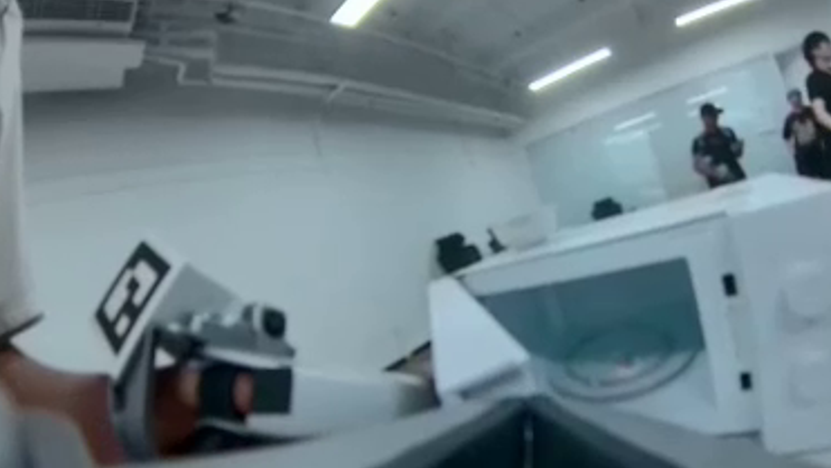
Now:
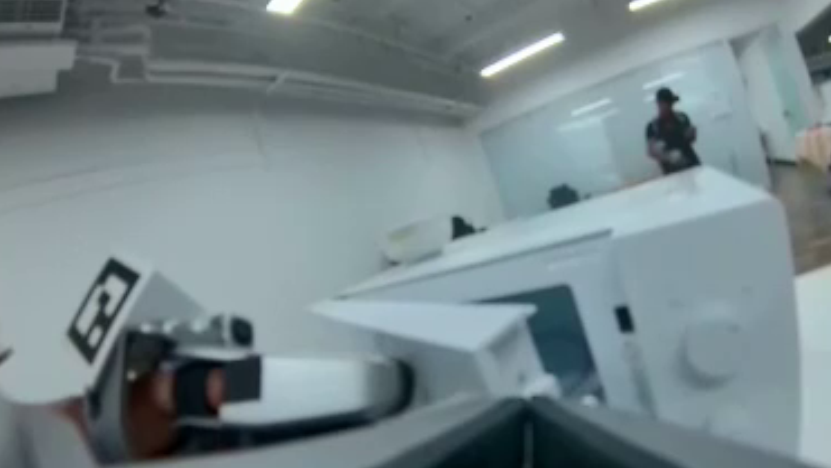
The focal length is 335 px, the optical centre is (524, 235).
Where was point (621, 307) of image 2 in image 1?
[727, 275]
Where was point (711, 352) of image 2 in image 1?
[802, 300]
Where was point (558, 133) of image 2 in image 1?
[603, 146]
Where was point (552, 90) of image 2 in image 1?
[597, 104]
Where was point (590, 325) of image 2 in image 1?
[700, 292]
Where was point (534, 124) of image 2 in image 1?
[579, 137]
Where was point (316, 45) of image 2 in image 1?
[373, 57]
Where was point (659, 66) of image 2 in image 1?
[704, 81]
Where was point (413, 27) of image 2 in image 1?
[463, 42]
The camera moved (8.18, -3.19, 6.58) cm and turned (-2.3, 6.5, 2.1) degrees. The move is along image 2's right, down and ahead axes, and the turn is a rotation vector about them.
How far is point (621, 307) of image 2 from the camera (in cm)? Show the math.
Same point in image 1: (727, 275)
Lens distortion: too large to triangulate
Depth ≈ 23.1 cm
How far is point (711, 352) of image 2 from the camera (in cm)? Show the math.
Same point in image 1: (802, 300)
Lens distortion: too large to triangulate
Depth ≈ 16.6 cm
